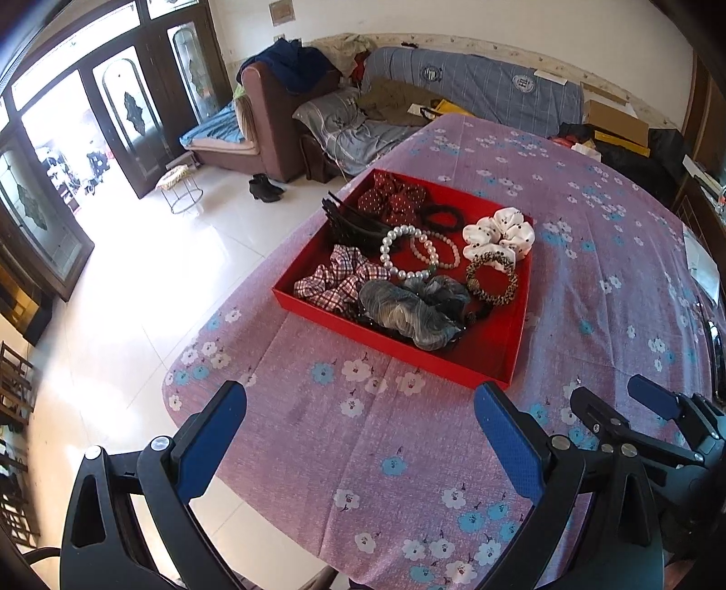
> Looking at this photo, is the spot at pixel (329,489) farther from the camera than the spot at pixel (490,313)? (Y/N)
N.
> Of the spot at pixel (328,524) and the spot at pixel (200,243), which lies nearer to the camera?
The spot at pixel (328,524).
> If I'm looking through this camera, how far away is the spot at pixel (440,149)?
46.9 cm.
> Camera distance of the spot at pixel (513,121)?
113.1 cm.
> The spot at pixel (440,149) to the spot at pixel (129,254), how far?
239.0 cm.
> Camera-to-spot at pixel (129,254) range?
168.0 cm.
